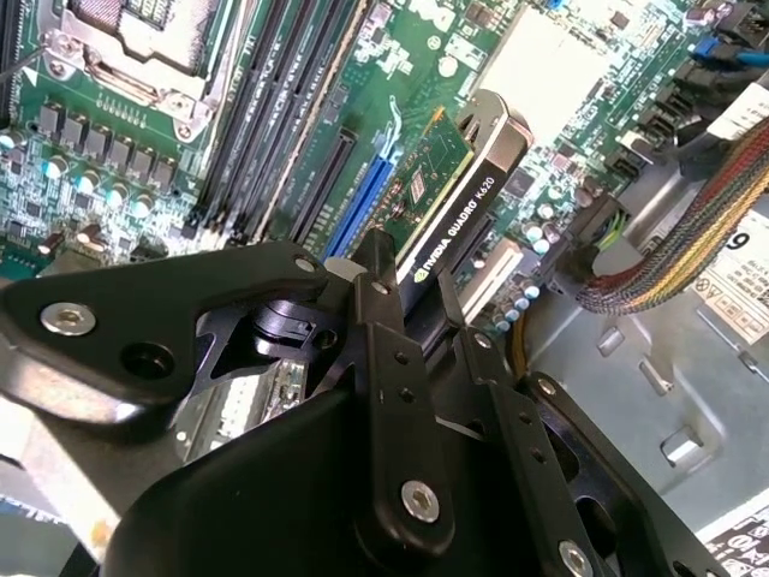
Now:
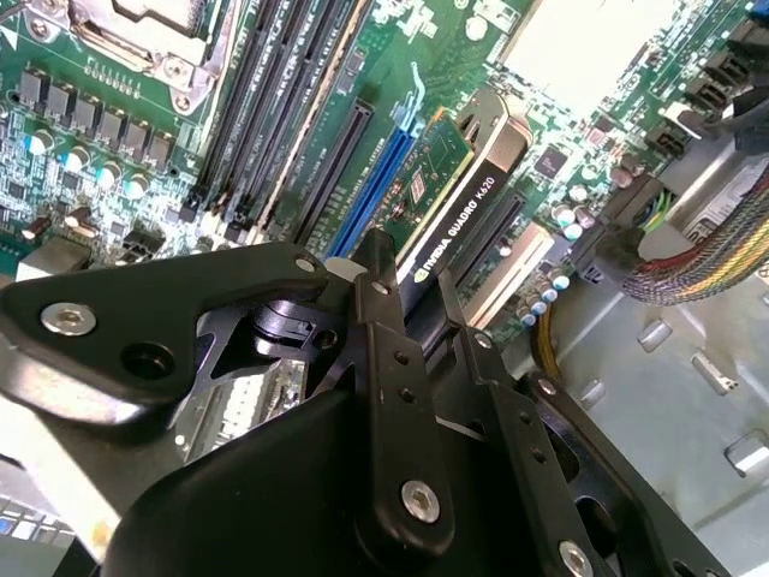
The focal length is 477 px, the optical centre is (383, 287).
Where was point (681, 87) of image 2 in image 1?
[635, 117]
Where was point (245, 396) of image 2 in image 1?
[241, 395]
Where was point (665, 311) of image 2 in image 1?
[619, 320]
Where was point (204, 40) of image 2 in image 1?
[204, 78]
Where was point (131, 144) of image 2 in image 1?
[138, 169]
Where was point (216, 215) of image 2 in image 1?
[215, 232]
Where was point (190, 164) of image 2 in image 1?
[191, 185]
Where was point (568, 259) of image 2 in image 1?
[538, 270]
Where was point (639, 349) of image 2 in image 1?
[597, 353]
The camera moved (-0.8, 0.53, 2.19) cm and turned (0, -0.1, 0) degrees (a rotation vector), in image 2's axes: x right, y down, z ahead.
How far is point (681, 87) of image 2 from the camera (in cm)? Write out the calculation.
In image 1: (635, 117)
Lens distortion: small
Corrected for the turn = (635, 117) rotated by (0, 0.1, 0) degrees = (636, 117)
Disparity in x = 636 − 681 = -45 px
Pixels from centre = 636 − 383 = 253 px
Depth = (focal length × move right − pixels from centre × move ahead) ÷ disparity = (477 × (-0.8) − 253 × 2.19) ÷ (-45) = (-381.6 − 554.07) ÷ (-45) = -935.67 ÷ (-45) = 20.8 cm
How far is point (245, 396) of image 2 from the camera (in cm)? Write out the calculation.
In image 1: (241, 395)
Lens distortion: small
Corrected for the turn = (241, 395) rotated by (0, 0.1, 0) degrees = (242, 395)
Disparity in x = 242 − 245 = -3 px, too small to triangulate
Depth by eye ≈ 22.3 cm
